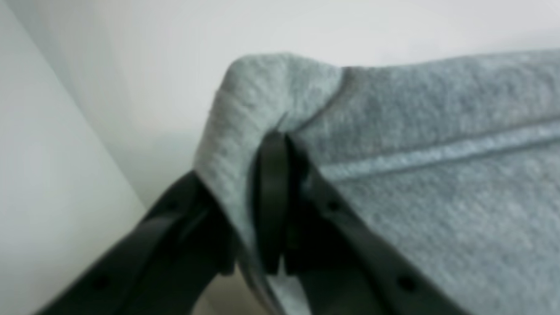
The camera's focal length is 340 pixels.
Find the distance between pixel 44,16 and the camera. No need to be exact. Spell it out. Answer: Four hundred forty-seven millimetres.
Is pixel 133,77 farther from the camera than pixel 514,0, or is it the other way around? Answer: Pixel 133,77.
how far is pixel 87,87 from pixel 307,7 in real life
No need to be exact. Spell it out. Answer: Three hundred thirty-six millimetres.
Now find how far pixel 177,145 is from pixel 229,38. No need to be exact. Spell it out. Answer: One hundred eighty-one millimetres.
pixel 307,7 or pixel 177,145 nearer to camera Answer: Pixel 307,7.
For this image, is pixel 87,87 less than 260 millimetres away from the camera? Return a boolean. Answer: False
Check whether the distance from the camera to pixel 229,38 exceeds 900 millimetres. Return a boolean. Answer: False
